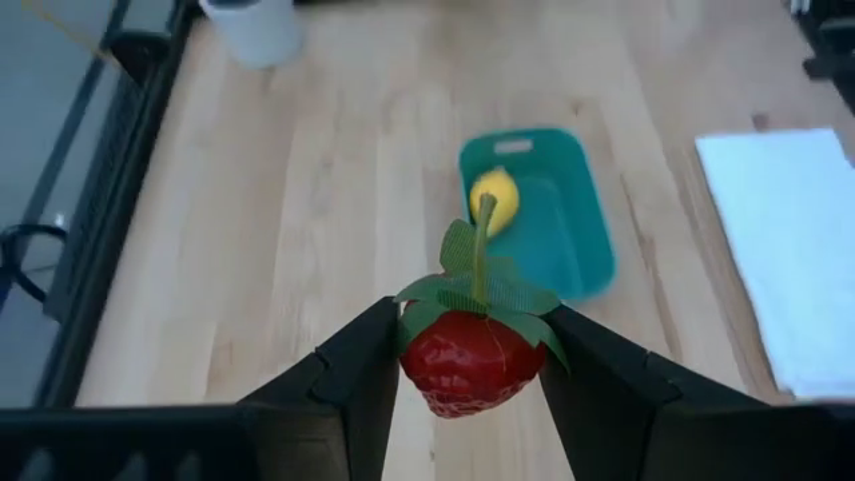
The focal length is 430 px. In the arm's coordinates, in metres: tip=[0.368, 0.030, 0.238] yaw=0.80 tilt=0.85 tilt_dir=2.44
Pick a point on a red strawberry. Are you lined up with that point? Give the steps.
Red strawberry: at (466, 361)
Where the gripper would land if lowered straight down: (471, 319)
Error right in the image ≈ -0.001 m
Error up in the image ≈ -0.016 m
Image right, in the arm's axes = (cos(yaw), sin(yaw)) = (cos(0.80), sin(0.80)) = (0.697, 0.717)
Image up, in the arm's axes = (-sin(yaw), cos(yaw)) = (-0.717, 0.697)
Move = error right · image right + error up · image up = -0.001 · (0.697, 0.717) + (-0.016) · (-0.717, 0.697) = (0.011, -0.012) m
Goal = tip + move = (0.368, 0.030) + (0.011, -0.012) = (0.379, 0.018) m
Length of the move = √(0.011² + (-0.012)²) = 0.016 m
Lined up (within 0.02 m)? 0.016 < 0.02, so yes
